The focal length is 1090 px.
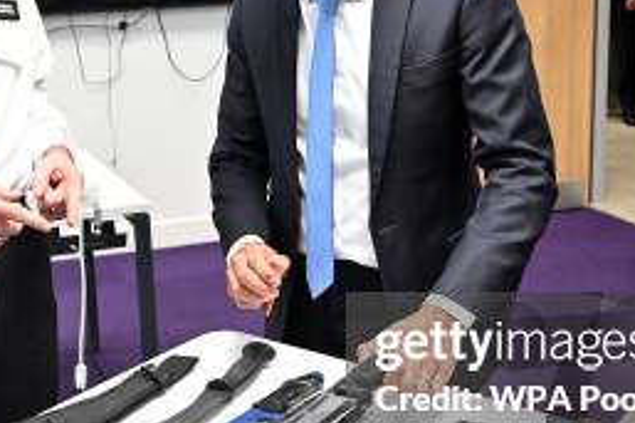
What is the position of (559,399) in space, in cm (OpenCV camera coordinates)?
(27, 21, 124)

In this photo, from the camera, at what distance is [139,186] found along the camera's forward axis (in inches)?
208

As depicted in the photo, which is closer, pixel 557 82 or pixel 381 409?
pixel 381 409

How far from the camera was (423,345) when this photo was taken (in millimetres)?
1320

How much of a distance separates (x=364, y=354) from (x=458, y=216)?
37 cm

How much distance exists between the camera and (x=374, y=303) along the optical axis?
141 cm

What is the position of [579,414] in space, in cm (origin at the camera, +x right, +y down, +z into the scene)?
(29, 22, 124)

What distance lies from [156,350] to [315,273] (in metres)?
2.05

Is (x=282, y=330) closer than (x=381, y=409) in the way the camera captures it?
No

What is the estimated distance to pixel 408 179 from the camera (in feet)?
5.28

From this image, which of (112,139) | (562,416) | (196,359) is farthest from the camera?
(112,139)

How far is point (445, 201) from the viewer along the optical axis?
165 cm

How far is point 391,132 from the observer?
5.21ft

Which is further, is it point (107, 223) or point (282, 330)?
point (107, 223)

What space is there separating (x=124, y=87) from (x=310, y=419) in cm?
402

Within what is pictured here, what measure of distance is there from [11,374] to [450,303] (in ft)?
2.29

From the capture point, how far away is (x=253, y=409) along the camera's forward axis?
136 centimetres

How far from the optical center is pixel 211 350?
1578mm

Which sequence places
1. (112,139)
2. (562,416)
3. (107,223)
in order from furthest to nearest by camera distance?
1. (112,139)
2. (107,223)
3. (562,416)

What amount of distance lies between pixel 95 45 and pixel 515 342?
4.12 metres

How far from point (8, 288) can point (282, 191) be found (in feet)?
1.47

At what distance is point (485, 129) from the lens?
1.57 meters

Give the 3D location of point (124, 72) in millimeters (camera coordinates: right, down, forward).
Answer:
(-919, -660, 5114)
